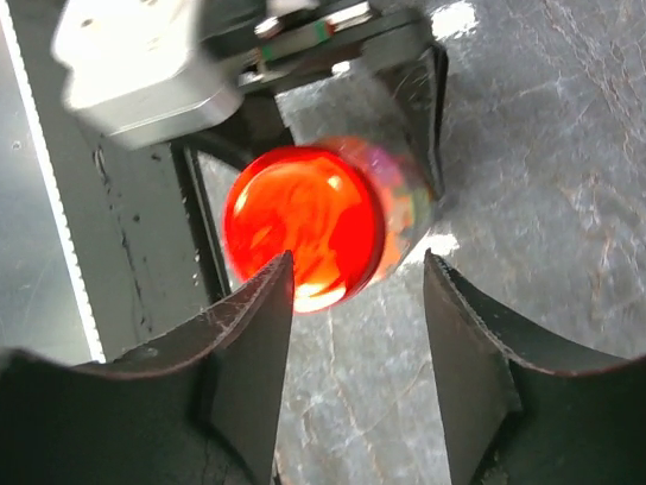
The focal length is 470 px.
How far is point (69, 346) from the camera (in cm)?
39.5
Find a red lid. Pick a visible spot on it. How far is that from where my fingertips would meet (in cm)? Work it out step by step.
Where the fingertips would meet: at (358, 268), depth ~ 14.9 cm
Red lid: at (302, 201), depth ~ 16.9 cm
Ahead = object depth - fingertip depth = 16.9 - 14.9 = 2.0 cm
Right of the fingertips ~ -2.1 cm
Down from the fingertips ~ -2.1 cm
Straight-line distance = sqrt(ahead**2 + right**2 + down**2) = sqrt(2.0**2 + (-2.1)**2 + (-2.1)**2) = 3.6 cm
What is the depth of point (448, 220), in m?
0.292
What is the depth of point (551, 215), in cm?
27.4
